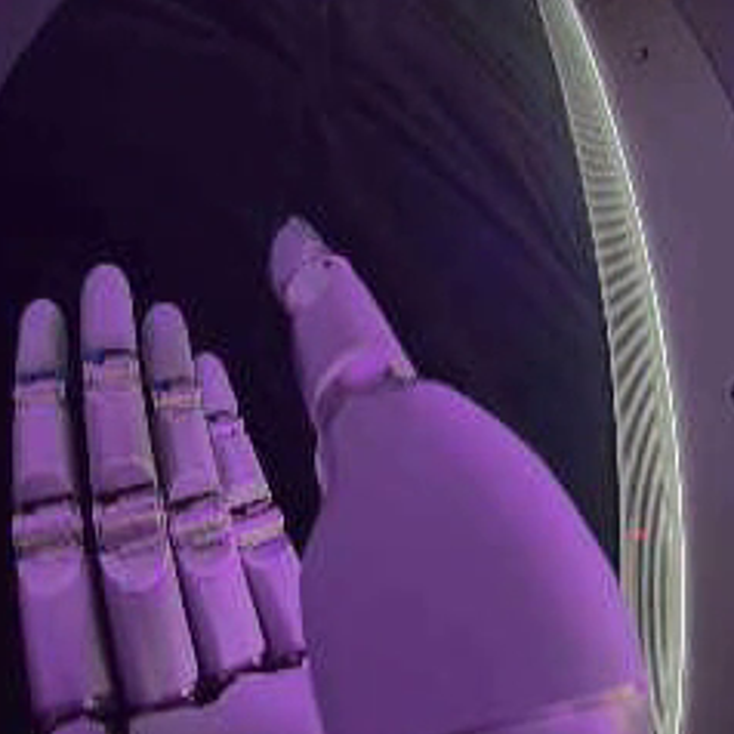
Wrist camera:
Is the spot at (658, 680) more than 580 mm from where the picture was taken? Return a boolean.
true

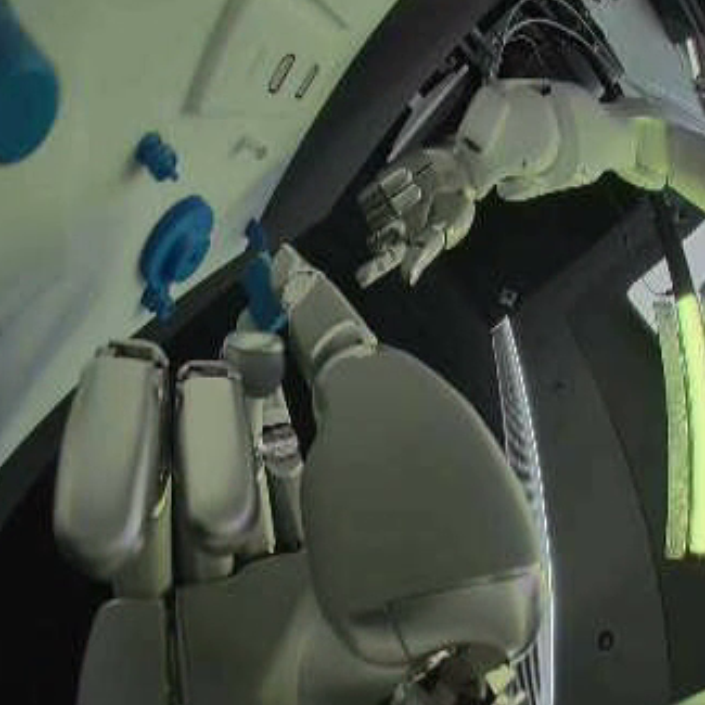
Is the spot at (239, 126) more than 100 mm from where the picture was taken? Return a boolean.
true

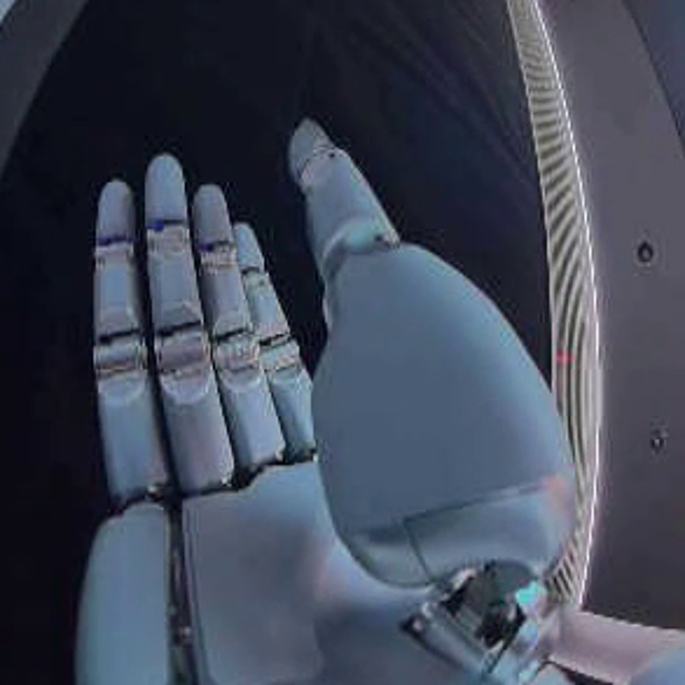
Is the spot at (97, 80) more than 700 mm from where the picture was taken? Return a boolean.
false

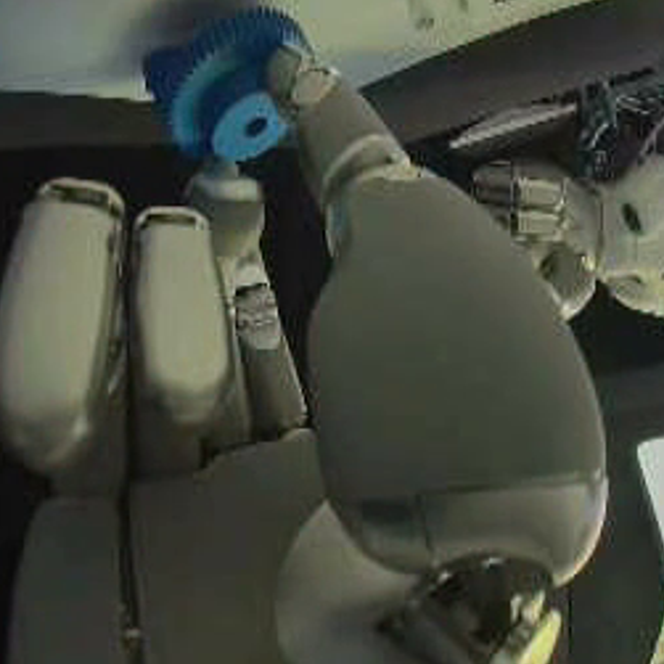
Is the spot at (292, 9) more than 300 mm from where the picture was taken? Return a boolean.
false

